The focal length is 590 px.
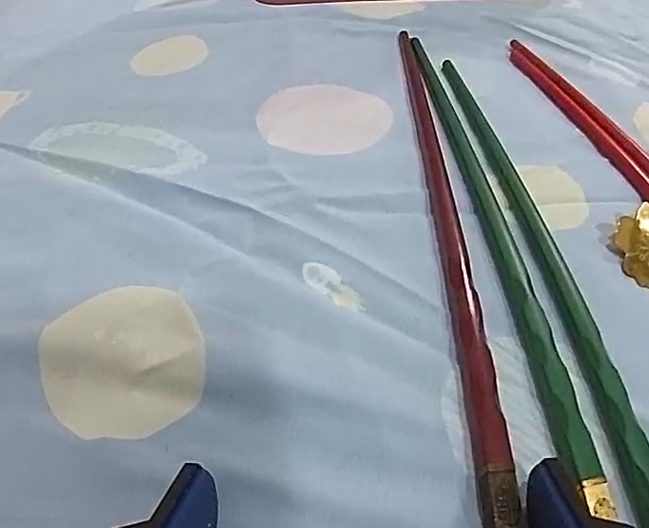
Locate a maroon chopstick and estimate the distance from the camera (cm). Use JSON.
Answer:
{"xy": [460, 325], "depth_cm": 14.6}

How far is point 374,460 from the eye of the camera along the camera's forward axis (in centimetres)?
12.4

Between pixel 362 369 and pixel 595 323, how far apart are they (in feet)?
0.213

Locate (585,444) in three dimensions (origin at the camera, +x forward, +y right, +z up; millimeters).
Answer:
(121, 60, -41)

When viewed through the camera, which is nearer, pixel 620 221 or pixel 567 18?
pixel 620 221

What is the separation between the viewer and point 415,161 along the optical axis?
0.629ft

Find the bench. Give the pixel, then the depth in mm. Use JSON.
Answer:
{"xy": [101, 153], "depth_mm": 198}

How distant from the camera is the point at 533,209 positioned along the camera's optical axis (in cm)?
17.2

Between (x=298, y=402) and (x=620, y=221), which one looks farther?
(x=620, y=221)

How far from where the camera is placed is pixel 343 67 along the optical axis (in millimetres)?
233

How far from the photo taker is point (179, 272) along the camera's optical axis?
16.1cm

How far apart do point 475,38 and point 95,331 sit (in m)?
0.207

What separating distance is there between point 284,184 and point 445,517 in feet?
0.366

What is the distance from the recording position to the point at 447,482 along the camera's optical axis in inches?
4.71

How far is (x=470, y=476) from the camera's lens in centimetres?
12.0

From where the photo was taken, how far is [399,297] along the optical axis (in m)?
0.154

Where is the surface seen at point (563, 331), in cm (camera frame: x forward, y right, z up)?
(14.6, 6.3, -1.7)

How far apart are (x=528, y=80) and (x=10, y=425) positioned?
22.5 cm
